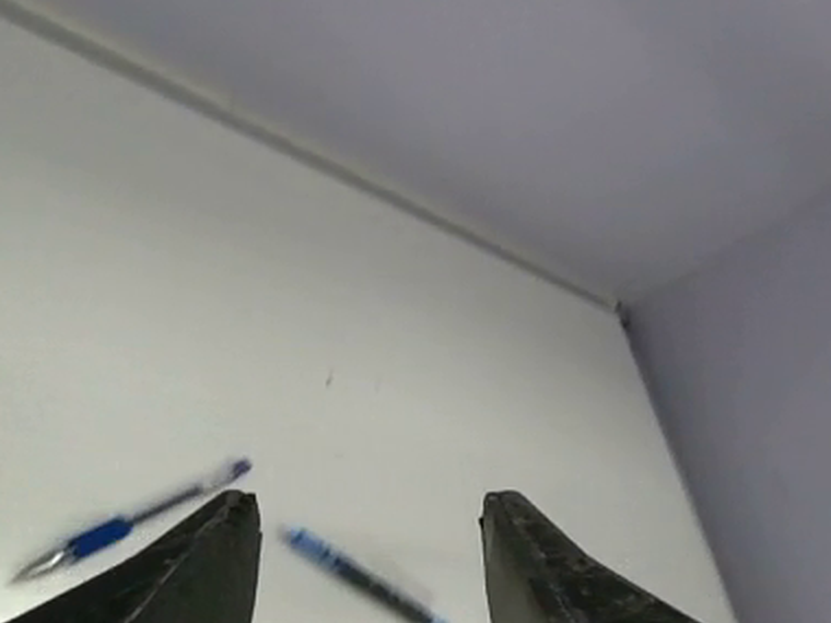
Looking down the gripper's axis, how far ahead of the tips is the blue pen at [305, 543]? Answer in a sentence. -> Measured along the approach axis, the fingertips are short of the blue pen at [305, 543] by 0.149 m.
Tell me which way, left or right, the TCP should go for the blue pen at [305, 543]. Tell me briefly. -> The blue pen at [305, 543] lies to the gripper's left.
